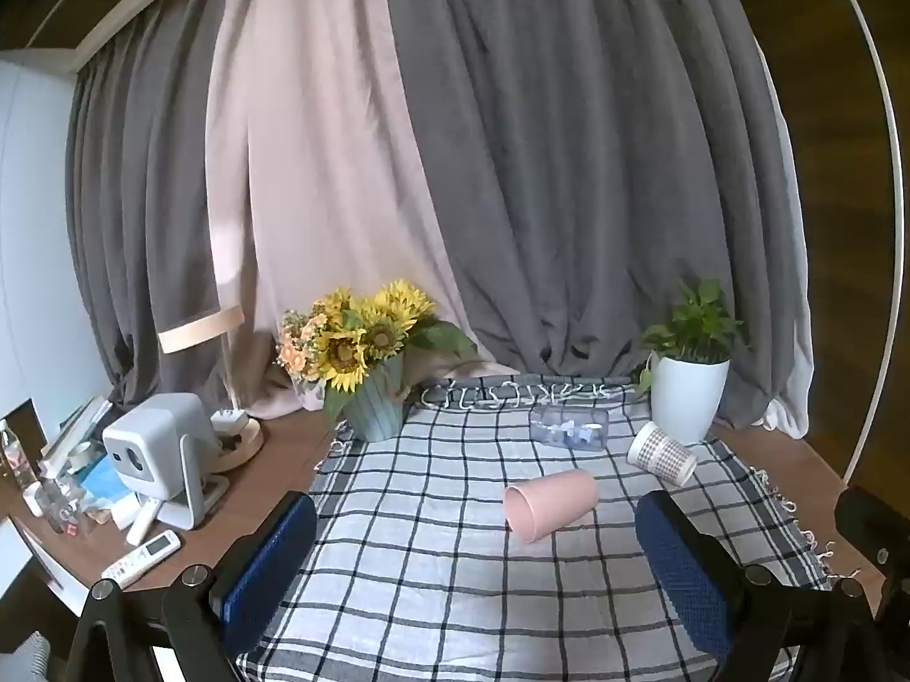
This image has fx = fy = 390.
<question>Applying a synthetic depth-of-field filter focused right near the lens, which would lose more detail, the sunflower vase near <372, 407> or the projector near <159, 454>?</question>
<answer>the sunflower vase</answer>
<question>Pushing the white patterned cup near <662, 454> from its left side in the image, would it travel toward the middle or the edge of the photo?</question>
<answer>the edge</answer>
